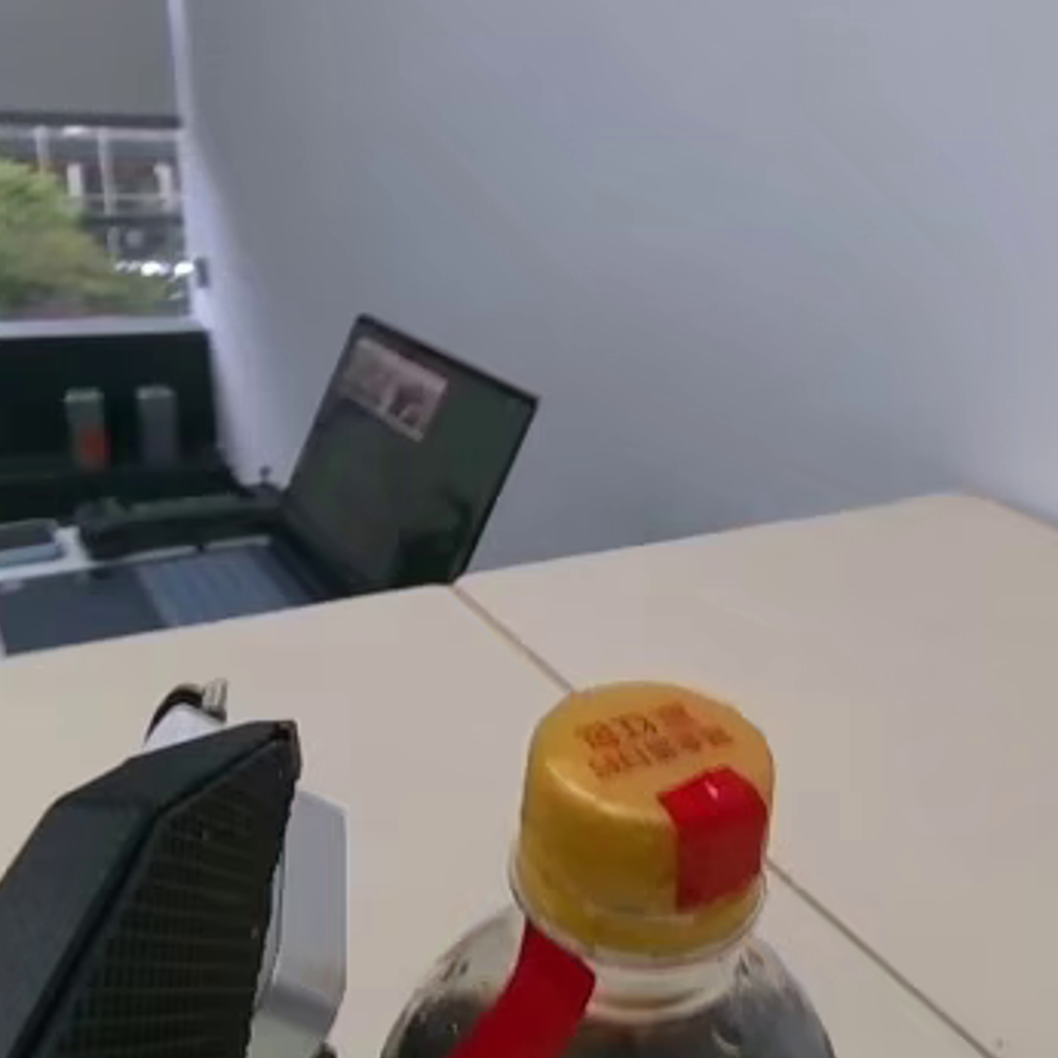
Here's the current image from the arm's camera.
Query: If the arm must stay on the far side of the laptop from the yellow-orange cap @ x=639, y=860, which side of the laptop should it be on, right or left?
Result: left
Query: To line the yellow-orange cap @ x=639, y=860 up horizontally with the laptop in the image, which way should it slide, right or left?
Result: left
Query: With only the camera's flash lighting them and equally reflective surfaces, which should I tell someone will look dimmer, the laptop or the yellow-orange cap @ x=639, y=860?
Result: the laptop
